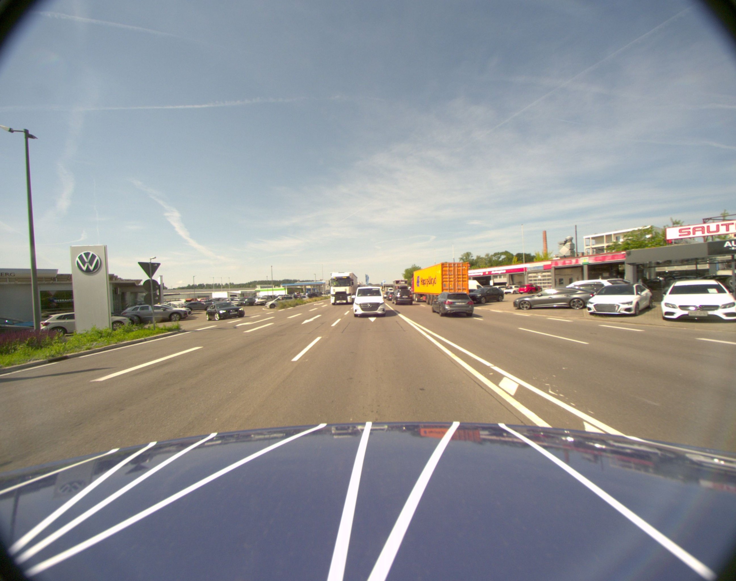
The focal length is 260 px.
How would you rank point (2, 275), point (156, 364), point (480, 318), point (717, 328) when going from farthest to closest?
1. point (2, 275)
2. point (480, 318)
3. point (717, 328)
4. point (156, 364)

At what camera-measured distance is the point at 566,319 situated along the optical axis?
13935 millimetres

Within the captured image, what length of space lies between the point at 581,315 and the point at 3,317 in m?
35.7

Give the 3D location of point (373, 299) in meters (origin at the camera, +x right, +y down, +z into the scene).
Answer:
(0.26, 0.39, 16.09)

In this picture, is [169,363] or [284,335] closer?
[169,363]

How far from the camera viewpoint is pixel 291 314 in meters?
20.5

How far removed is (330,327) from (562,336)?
30.4 ft

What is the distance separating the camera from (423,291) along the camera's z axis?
29.5 meters

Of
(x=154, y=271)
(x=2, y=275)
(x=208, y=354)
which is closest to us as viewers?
(x=208, y=354)

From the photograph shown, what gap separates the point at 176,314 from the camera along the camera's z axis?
22783mm

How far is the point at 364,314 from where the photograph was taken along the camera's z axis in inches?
590

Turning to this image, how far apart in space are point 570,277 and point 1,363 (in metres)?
58.3

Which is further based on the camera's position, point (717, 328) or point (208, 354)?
point (717, 328)

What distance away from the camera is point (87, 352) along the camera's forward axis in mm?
8117

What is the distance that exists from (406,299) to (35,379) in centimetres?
2319

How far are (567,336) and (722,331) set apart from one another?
527 cm

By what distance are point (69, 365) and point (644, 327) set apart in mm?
19871

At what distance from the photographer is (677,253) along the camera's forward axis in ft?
45.8

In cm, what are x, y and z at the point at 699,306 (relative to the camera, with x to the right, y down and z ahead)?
(1254, 49, 981)

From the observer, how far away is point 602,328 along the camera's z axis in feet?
35.5

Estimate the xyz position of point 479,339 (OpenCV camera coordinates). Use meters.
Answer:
(3.72, 1.54, 8.76)

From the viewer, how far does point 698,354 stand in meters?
6.54

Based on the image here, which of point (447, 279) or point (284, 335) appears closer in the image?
point (284, 335)
